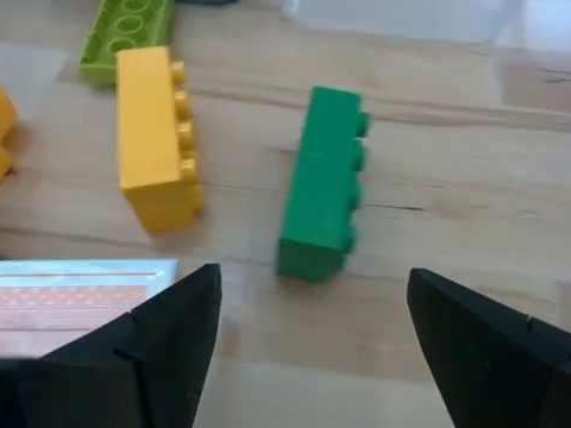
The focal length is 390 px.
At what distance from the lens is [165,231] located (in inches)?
5.89

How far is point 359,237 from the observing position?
153 millimetres

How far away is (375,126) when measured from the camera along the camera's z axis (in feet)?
0.59

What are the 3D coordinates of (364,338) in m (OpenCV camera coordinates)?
(0.027, 0.043, 0.135)

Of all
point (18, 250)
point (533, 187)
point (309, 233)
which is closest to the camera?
point (309, 233)

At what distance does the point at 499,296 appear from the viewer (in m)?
0.14

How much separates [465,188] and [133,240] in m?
0.14

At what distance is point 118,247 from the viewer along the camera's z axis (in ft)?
0.48

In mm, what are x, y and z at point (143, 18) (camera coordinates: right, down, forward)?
(-70, -97, 190)

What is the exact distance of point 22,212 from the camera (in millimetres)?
151

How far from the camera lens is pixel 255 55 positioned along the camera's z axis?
0.648 ft

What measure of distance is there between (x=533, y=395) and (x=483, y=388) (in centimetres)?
1.3

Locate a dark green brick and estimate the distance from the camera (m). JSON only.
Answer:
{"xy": [321, 184], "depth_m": 0.127}

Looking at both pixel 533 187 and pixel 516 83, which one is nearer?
pixel 533 187

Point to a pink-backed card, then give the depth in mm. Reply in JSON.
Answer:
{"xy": [54, 307], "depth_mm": 116}

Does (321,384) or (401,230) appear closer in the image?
(321,384)

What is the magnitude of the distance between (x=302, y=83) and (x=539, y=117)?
11.4 cm

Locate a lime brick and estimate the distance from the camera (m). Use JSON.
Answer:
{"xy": [125, 24], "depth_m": 0.189}

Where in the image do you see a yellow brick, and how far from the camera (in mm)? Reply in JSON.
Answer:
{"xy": [155, 137], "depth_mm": 131}

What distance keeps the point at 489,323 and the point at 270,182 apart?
106mm

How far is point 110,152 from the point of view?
0.543 feet
